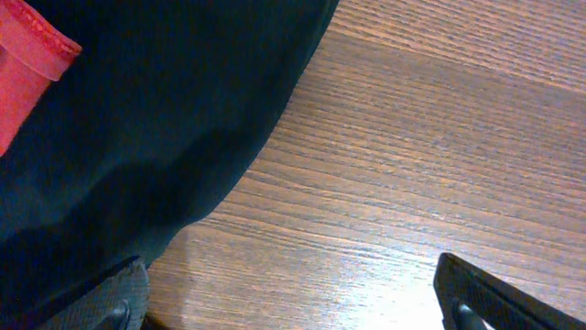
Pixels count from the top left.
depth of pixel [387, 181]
Approx. 14.7 centimetres.
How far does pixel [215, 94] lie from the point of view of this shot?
Approx. 12.8 centimetres.
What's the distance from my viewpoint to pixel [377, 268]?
Approx. 15.2 centimetres.
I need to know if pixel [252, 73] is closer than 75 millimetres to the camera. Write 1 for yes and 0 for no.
0
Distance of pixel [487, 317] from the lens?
Approx. 7.1 centimetres.
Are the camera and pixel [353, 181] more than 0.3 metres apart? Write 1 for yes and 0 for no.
0
